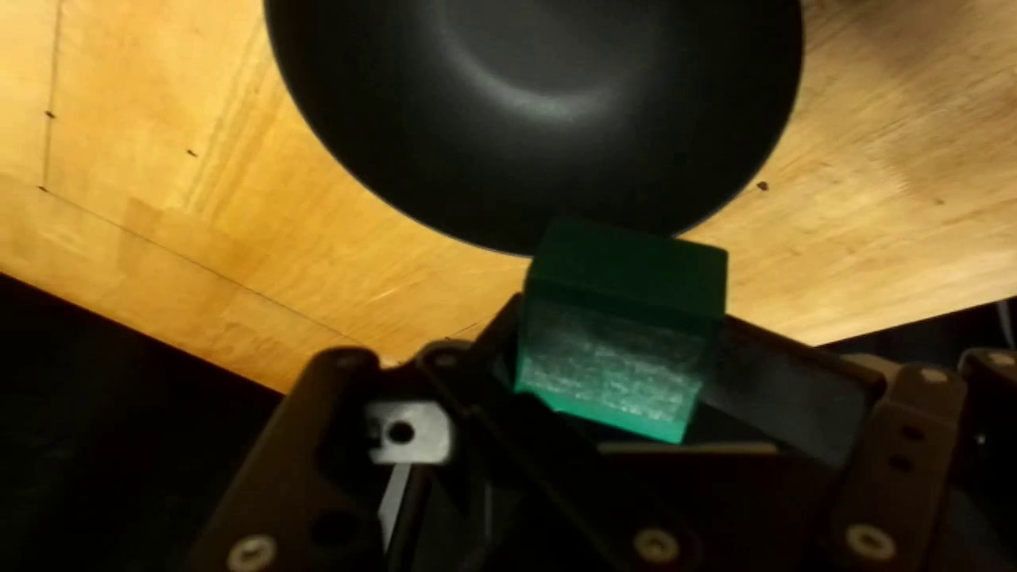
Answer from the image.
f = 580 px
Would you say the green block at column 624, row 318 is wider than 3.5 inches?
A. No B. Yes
A.
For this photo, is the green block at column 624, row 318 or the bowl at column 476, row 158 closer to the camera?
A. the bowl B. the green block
B.
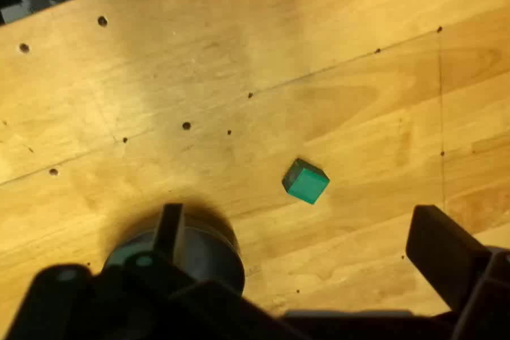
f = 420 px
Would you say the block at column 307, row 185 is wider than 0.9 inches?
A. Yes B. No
A.
